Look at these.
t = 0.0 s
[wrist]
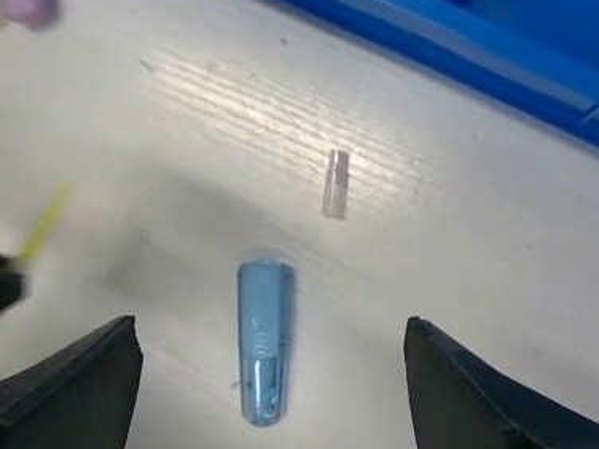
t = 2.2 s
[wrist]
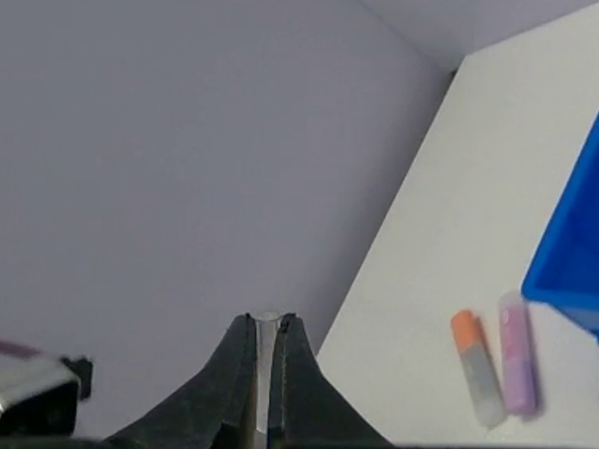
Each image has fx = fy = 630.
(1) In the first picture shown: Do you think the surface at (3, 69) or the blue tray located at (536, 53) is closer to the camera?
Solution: From the camera's viewpoint, the closer of the surface at (3, 69) and the blue tray located at (536, 53) is the blue tray located at (536, 53).
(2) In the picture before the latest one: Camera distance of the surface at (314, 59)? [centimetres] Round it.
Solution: As far as I can tell, the surface at (314, 59) is 32 cm from the camera.
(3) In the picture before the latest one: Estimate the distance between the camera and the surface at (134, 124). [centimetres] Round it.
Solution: Relative to the camera, the surface at (134, 124) sits at a depth of 34 cm.
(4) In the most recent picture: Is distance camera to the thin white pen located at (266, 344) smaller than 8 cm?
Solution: no
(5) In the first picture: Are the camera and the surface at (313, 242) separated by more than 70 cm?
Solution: no
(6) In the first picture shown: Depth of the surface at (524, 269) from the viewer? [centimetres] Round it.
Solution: From where the picture was taken, the surface at (524, 269) is about 29 cm away.
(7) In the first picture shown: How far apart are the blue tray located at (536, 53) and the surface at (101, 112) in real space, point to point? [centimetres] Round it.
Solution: Taking depth into account, the blue tray located at (536, 53) and the surface at (101, 112) are 23 cm apart.
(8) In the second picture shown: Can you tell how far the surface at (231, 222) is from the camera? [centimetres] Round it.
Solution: The camera sees the surface at (231, 222) at a depth of 81 cm.
